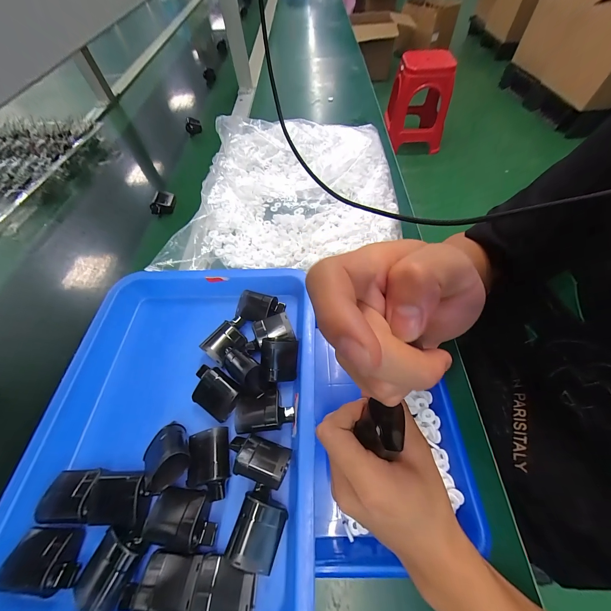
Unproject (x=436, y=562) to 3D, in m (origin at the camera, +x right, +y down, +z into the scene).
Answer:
(0.085, 0.166, 0.167)

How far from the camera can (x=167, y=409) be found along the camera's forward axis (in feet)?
1.059

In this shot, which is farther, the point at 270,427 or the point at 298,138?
the point at 298,138

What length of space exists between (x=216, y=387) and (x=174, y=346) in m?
0.125

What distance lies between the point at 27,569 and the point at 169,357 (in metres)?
0.210

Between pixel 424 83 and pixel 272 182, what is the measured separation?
1.798 meters

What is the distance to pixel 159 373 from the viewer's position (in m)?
0.334

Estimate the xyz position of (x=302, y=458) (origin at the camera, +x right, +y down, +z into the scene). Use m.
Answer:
(-0.003, 0.134, 0.225)

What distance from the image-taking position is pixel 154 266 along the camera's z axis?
0.369 meters

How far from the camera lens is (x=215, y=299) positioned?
34.4cm

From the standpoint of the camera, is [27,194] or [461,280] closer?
[461,280]

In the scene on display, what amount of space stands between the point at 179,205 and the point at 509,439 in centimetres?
93.5

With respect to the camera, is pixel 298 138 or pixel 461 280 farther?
pixel 298 138

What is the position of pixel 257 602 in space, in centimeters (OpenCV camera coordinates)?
(-3.6, 22.1, 19.2)

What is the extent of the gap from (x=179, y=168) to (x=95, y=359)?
671mm

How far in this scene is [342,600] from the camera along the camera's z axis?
0.702ft

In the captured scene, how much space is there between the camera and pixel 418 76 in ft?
5.217

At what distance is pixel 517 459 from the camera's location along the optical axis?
0.845ft

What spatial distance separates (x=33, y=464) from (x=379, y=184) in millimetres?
575

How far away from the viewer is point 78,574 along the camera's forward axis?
0.200 m

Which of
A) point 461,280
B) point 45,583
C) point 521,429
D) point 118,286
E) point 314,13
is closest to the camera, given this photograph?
point 461,280

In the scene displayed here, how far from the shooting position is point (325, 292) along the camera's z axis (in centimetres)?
8.7

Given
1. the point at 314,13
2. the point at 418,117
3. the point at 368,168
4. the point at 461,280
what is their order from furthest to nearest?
1. the point at 418,117
2. the point at 314,13
3. the point at 368,168
4. the point at 461,280
